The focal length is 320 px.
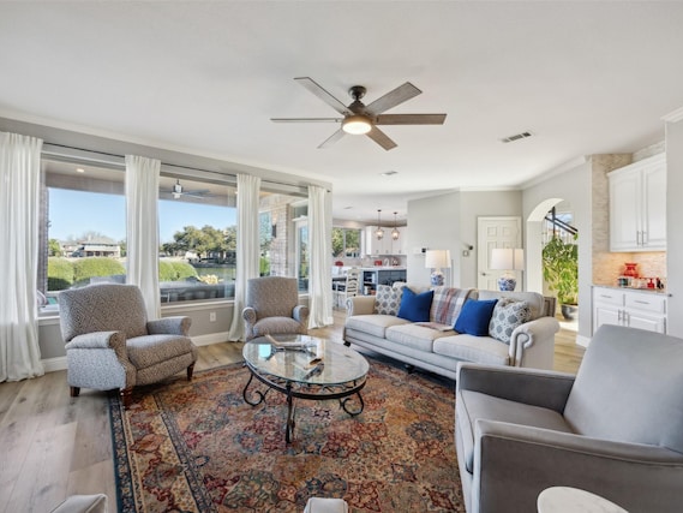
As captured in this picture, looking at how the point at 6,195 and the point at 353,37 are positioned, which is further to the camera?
the point at 6,195

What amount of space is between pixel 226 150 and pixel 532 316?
4.00 meters

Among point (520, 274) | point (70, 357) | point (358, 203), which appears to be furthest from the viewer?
point (358, 203)

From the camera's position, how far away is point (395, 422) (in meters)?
2.34

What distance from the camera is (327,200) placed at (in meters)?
5.64

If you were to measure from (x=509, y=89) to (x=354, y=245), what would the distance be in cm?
885

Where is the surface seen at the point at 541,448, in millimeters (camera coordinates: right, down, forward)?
(685, 654, 1093)

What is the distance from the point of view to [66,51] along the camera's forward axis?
2.17 metres

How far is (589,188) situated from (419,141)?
2.58 metres

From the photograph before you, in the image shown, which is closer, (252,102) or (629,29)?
(629,29)

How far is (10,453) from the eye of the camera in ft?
6.41

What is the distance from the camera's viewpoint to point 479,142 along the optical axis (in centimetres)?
384

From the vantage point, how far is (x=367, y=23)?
1.89m

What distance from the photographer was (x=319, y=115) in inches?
125

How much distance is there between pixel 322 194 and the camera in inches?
215

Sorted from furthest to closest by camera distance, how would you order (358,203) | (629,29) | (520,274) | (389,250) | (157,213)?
(389,250) > (358,203) > (520,274) > (157,213) > (629,29)

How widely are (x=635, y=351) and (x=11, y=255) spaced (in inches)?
187

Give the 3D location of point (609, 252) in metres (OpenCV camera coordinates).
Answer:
(3.70, -0.05, 4.41)

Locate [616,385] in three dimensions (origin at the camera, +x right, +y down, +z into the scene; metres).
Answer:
(1.19, 0.55, 1.38)

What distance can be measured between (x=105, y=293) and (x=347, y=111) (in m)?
2.78

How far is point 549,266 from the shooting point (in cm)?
637

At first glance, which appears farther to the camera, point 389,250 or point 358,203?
point 389,250

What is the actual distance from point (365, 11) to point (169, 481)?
2.78 meters
